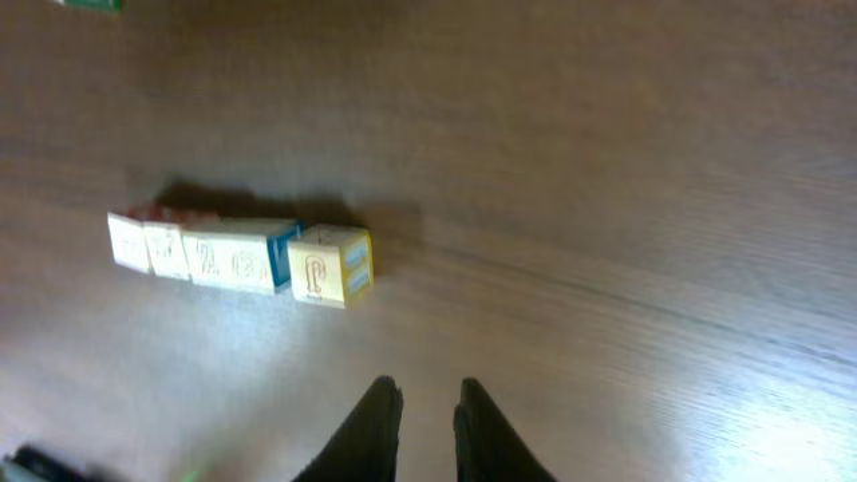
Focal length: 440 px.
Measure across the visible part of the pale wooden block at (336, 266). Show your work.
True size ≈ 4.2 cm
Opposite edges: (291, 266), (372, 266)
Size in the image = 372 - 291 = 81 px
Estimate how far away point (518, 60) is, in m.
0.178
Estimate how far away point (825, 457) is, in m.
0.181
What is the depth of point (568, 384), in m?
0.214
